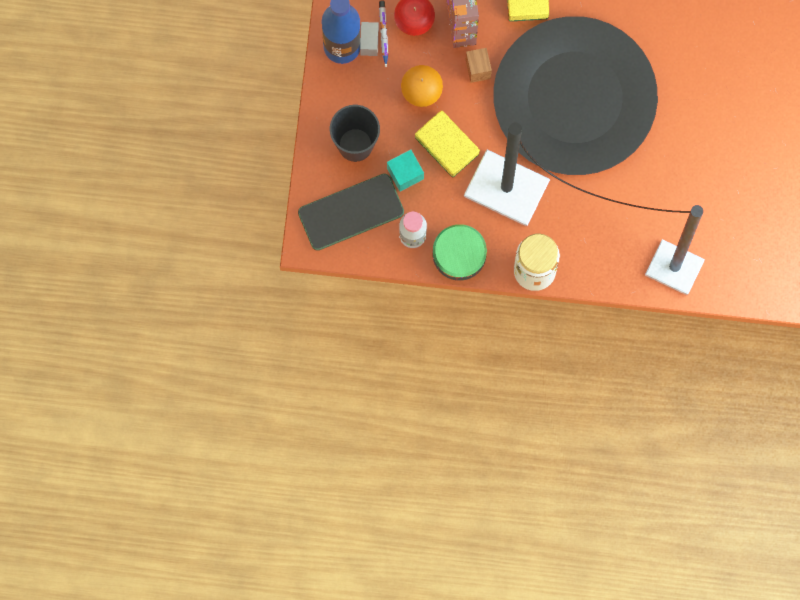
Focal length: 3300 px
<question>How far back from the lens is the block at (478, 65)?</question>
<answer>5.22 meters.</answer>
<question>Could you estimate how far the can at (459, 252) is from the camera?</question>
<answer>5.17 meters.</answer>
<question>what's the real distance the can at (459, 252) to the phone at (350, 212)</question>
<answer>0.19 meters.</answer>
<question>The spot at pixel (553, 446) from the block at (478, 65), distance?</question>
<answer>0.86 meters.</answer>
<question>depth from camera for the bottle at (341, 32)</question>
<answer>5.12 meters.</answer>
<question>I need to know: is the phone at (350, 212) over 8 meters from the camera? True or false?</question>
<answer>False.</answer>
